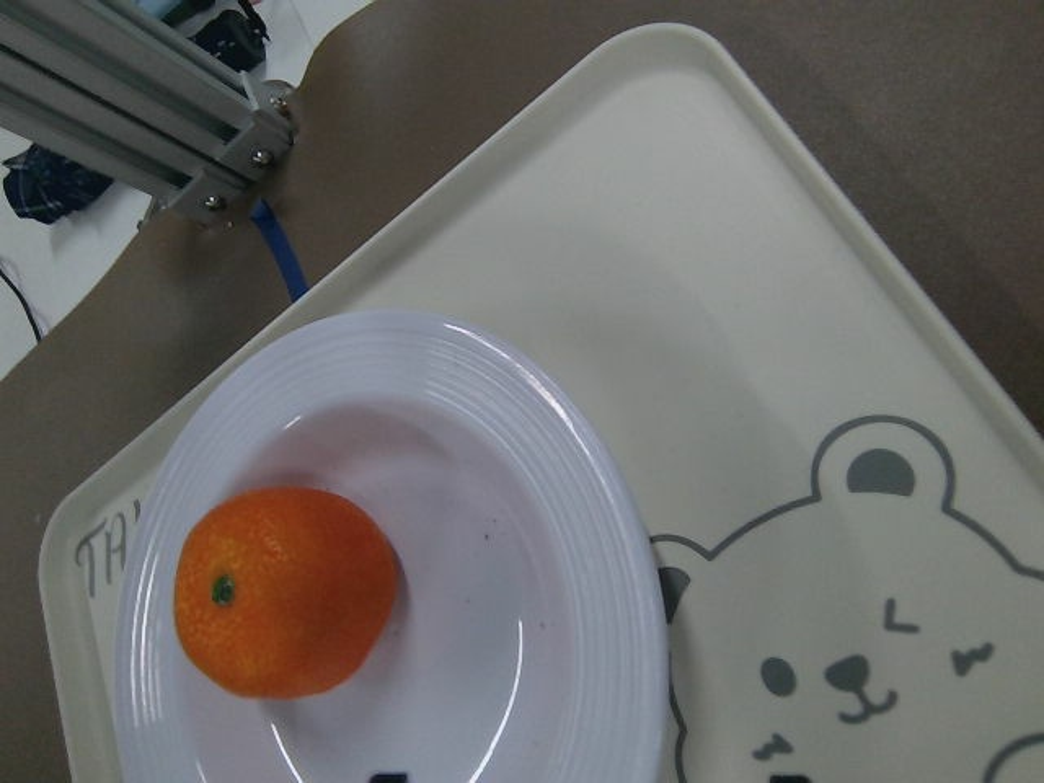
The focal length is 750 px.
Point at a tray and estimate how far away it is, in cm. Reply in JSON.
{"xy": [836, 477], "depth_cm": 21.5}
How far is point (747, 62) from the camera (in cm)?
25.2
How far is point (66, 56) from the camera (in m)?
0.28
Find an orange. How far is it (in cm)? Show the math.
Location: (287, 575)
Opposite edges: (174, 586), (393, 598)
Size in the image = √((393 - 174)² + (598 - 586)²) = 219 px
Physical size ≈ 7.1 cm
Distance from the camera = focal length × physical size / size in the image = 750 × 7.1 / 219 = 24.3 cm
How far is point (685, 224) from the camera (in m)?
0.25
